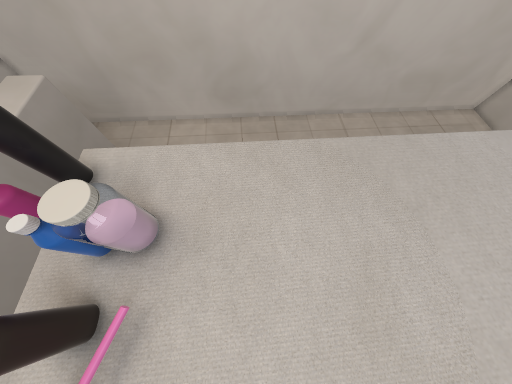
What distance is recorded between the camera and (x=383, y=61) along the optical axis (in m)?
1.273

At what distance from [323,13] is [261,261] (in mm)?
1362

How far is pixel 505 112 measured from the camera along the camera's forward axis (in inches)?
60.59

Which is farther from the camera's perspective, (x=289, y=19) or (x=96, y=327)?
(x=289, y=19)

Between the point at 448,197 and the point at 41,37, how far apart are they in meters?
1.971

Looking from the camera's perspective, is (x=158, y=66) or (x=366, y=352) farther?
(x=158, y=66)

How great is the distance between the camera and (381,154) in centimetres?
51.7

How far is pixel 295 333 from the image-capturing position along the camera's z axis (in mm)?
327

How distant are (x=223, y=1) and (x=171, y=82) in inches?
23.27

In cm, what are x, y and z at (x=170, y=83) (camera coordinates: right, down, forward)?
(-61.0, -77.4, 128.2)

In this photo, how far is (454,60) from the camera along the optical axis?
131.1cm

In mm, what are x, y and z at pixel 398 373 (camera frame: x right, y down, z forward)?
(244, 310, 307)

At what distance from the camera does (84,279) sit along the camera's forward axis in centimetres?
35.4

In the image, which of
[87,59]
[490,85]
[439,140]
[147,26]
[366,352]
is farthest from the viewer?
[490,85]

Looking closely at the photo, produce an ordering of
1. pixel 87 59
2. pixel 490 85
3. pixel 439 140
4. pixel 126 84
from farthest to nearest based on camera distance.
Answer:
pixel 490 85 → pixel 126 84 → pixel 87 59 → pixel 439 140

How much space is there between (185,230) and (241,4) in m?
1.208

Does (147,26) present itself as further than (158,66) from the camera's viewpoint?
No

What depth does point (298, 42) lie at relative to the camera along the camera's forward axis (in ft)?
3.690

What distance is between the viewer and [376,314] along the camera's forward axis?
0.344 meters

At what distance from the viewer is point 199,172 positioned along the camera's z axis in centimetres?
47.1

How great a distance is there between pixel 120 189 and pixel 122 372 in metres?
0.356

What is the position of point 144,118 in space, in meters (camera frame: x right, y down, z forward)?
(-0.946, -0.624, 1.525)

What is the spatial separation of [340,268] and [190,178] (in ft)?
1.335
